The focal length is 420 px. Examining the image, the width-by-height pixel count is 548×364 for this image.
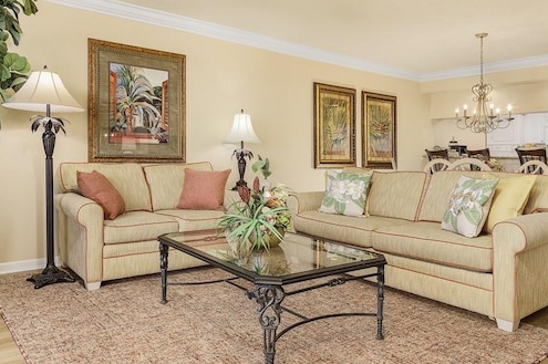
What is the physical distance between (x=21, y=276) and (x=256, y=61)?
334cm

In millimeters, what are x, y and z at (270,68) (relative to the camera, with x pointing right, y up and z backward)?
(-43, 1424, -5211)

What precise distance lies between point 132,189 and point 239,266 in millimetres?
2119

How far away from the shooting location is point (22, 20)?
3.48 m

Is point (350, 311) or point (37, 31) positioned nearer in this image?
point (350, 311)

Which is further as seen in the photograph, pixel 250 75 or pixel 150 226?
pixel 250 75

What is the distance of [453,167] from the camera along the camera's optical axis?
4.60 m

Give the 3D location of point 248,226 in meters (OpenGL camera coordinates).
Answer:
(-0.14, -0.24, -2.31)

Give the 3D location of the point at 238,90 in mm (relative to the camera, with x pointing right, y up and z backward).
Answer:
(-419, 1084, -4917)

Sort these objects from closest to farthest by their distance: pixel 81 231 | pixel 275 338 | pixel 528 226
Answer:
pixel 275 338, pixel 528 226, pixel 81 231

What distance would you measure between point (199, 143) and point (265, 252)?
8.30 ft

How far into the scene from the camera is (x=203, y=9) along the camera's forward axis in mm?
4092

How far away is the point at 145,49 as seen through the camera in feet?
13.7

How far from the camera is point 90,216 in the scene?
9.82 ft

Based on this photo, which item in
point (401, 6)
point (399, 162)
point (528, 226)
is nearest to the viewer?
point (528, 226)

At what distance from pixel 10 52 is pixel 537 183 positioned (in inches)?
161

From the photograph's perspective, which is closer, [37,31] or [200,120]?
[37,31]

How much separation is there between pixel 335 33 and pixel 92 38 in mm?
2692

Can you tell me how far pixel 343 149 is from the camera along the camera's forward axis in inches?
243

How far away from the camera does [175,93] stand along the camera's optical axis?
441cm

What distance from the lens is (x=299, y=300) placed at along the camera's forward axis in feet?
9.46

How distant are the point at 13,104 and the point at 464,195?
3.27 meters

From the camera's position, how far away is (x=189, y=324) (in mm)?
2451
